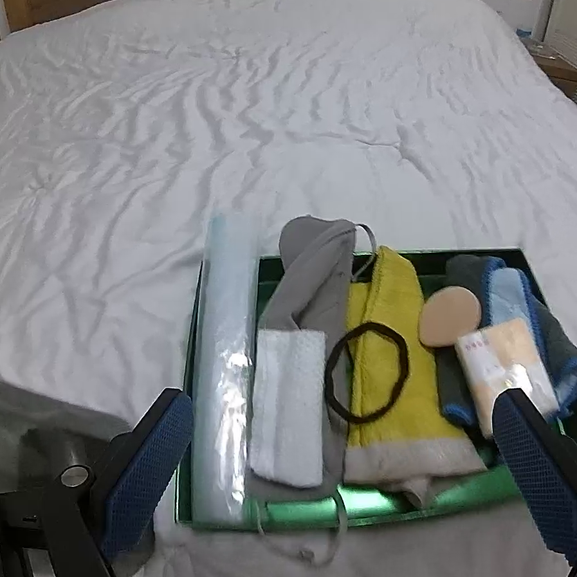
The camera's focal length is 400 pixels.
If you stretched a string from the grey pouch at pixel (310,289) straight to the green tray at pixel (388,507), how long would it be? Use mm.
146 millimetres.

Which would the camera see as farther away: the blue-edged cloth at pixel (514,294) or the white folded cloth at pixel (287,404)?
The blue-edged cloth.

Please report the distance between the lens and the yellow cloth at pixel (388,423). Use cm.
22 centimetres.

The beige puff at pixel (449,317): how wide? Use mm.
42 millimetres.

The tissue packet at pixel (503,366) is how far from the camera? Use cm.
22 centimetres.

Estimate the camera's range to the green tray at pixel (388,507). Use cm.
20 centimetres.

